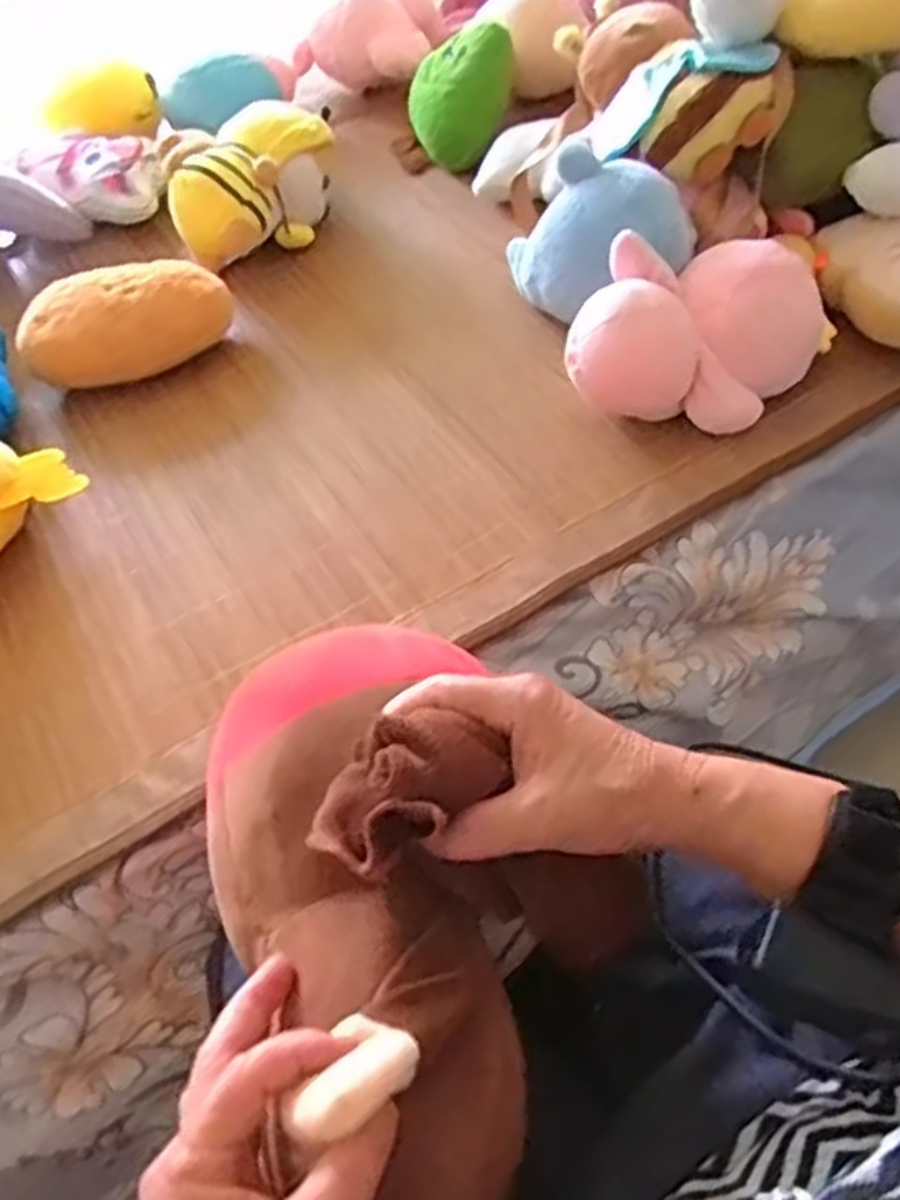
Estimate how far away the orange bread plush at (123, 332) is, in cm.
91.3
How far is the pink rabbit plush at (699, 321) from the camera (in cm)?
79.2
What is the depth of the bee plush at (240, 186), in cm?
102.8
